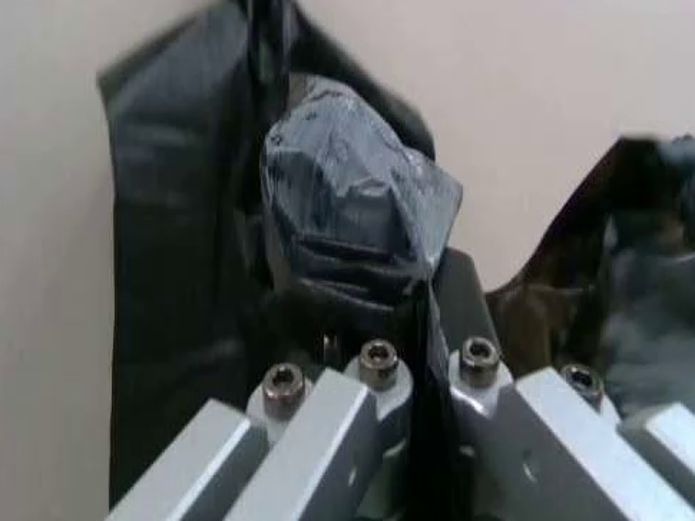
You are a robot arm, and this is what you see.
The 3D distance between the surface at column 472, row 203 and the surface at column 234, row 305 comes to 32.9 centimetres.
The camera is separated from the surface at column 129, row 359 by 30.5 centimetres.
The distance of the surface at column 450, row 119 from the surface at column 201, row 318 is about 35.1 centimetres.
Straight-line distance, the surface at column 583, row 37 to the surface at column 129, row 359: 68.5 centimetres.
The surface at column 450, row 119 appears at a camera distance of 54.8 centimetres.
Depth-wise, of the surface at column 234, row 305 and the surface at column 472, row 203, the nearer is the surface at column 234, row 305.
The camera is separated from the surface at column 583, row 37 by 67.4 centimetres.
